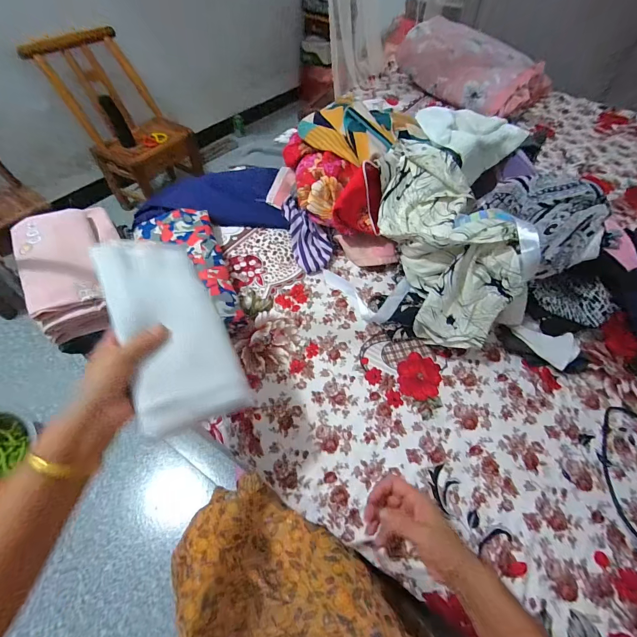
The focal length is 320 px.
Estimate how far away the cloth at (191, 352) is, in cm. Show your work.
Edges: (147, 240), (197, 424)
True size ≈ 22.3 cm
Apparent size = √((197 - 147)² + (424 - 240)²) = 191 px
Depth = focal length · true size / apparent size = 320 · 22.3 / 191 = 37.4 cm
